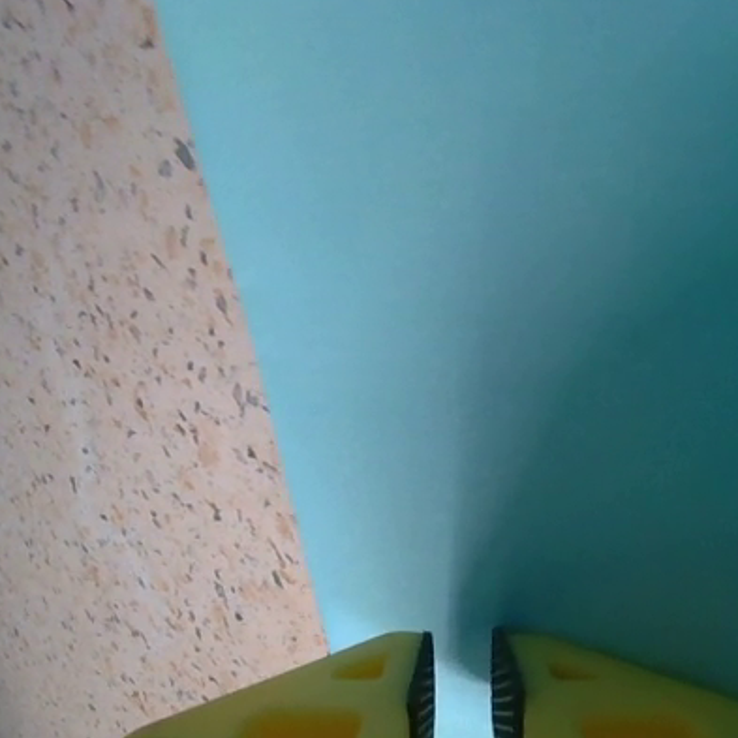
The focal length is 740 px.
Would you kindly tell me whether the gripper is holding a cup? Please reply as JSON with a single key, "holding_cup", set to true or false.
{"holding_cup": false}
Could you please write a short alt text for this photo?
A yellow gripper with dark ridged tips hovers over a plain blue surface beside a speckled pinkish one.
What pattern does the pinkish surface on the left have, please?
Small brown and grey speckles
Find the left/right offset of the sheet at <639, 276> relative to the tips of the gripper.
Right by 0.6 inches
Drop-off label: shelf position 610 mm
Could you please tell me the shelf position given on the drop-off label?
610 mm
